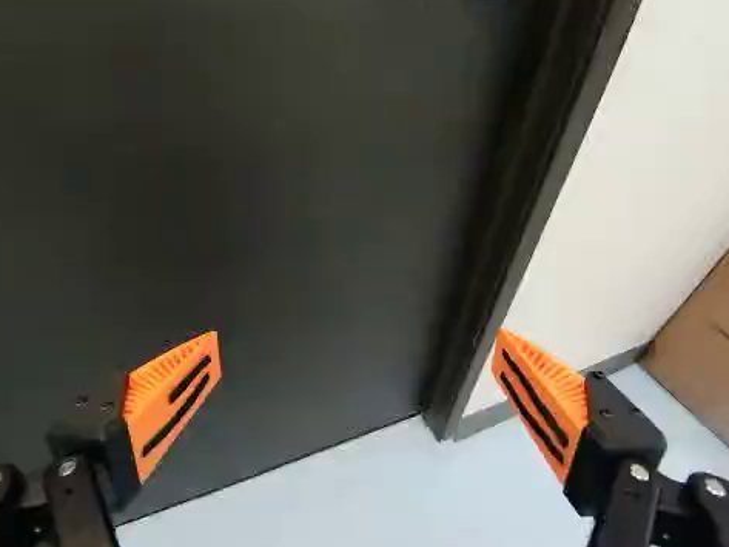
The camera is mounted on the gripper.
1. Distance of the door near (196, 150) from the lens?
14.4in
